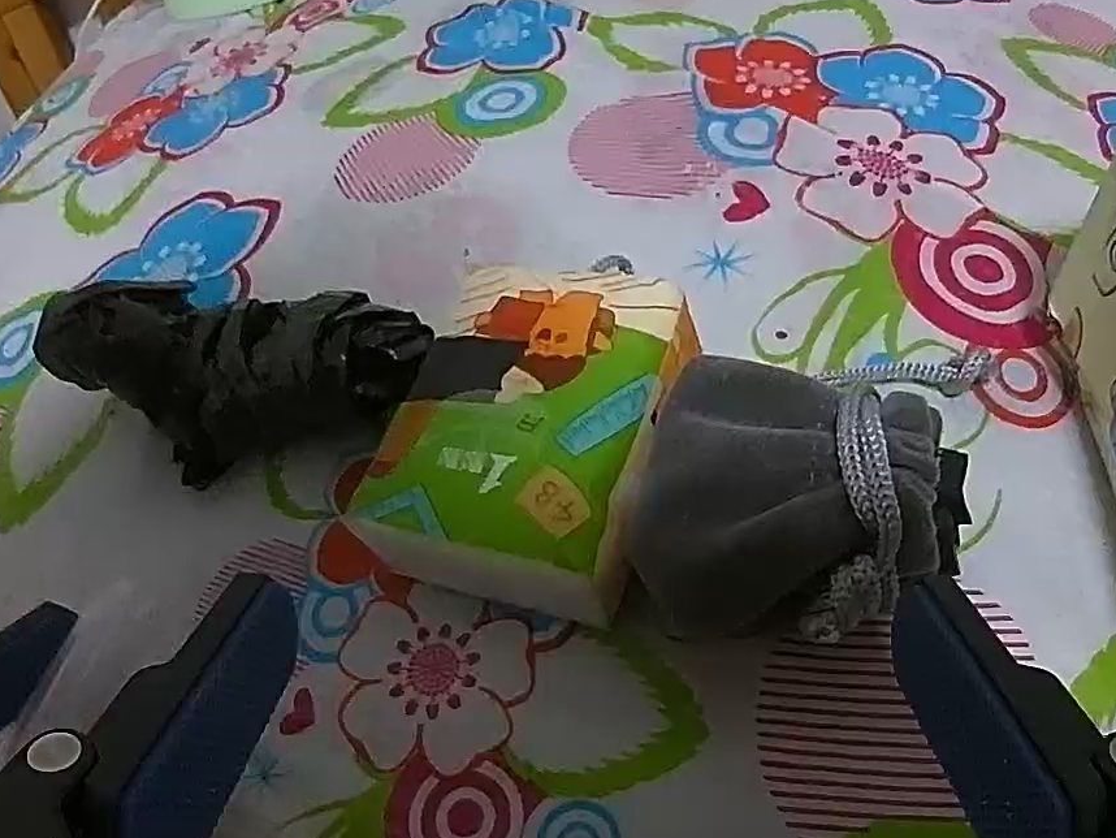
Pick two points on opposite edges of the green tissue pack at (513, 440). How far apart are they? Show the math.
Real size ≈ 7.3 cm
Opposite edges: (466, 593), (566, 273)
Apparent size = √((566 - 466)² + (593 - 273)²) = 335 px
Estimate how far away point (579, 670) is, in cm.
14.7
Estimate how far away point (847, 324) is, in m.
0.197
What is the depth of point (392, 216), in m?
0.249
